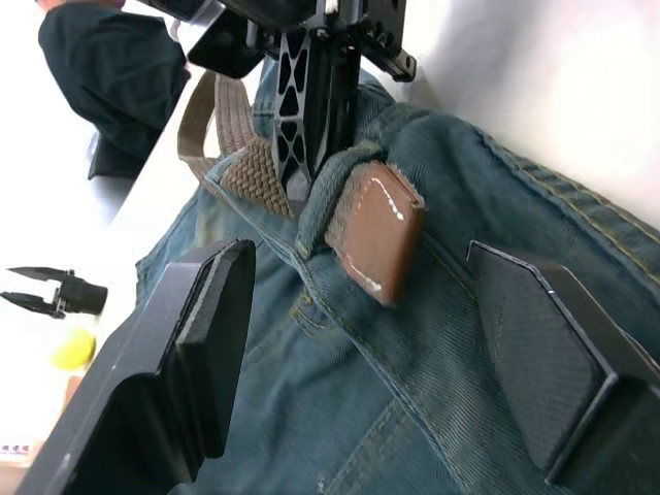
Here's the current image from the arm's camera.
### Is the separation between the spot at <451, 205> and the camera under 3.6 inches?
no

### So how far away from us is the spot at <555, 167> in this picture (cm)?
13.1 centimeters

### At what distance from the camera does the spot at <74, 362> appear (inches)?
23.4 inches

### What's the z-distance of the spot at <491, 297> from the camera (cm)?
9.0 centimeters

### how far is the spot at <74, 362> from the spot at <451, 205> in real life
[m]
0.643 meters

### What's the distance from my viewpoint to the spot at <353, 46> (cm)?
16.7 centimeters

